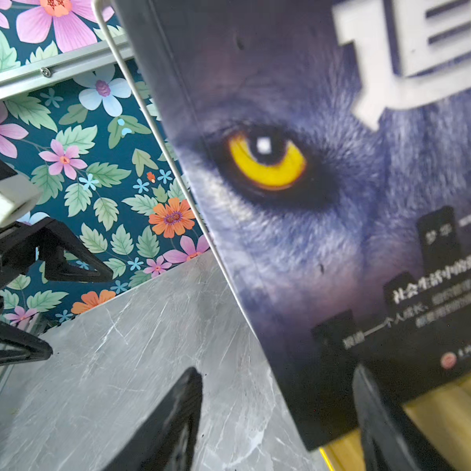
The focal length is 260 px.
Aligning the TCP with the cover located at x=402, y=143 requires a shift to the right.
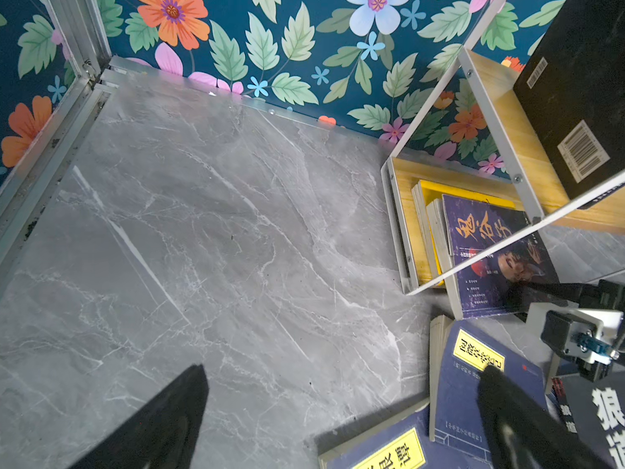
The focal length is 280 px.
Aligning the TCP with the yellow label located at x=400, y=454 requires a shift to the right.
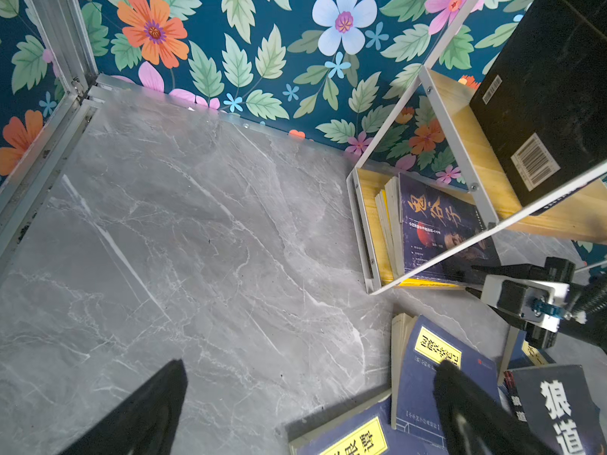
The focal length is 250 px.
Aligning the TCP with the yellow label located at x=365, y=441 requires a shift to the right.
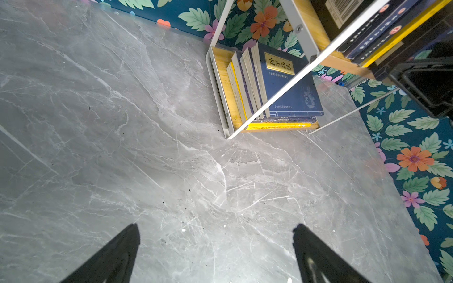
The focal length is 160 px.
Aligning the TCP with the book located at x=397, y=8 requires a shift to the right.
